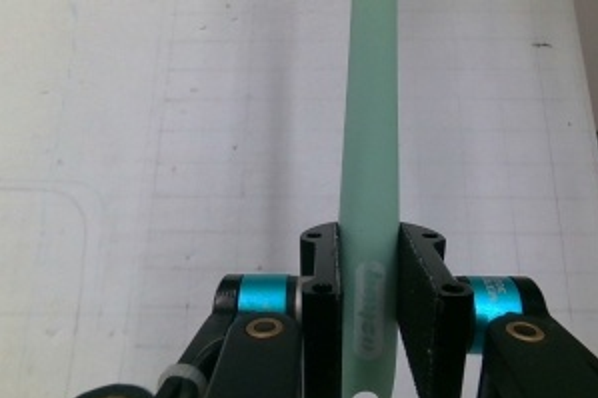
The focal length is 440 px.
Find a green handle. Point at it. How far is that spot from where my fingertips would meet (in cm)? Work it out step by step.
Where the fingertips would meet: pixel (363, 268), depth ≈ 11.4 cm
Green handle: pixel (369, 219), depth ≈ 10.8 cm
Ahead = object depth - fingertip depth = 10.8 - 11.4 = -0.6 cm
Right of the fingertips ≈ 0.1 cm
Down from the fingertips ≈ -1.2 cm
Total distance = sqrt(ahead^2 + right^2 + down^2) = sqrt((-0.6)^2 + 0.1^2 + (-1.2)^2) = 1.3 cm
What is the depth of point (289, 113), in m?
0.244
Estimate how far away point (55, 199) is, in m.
0.233
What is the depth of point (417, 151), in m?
0.236
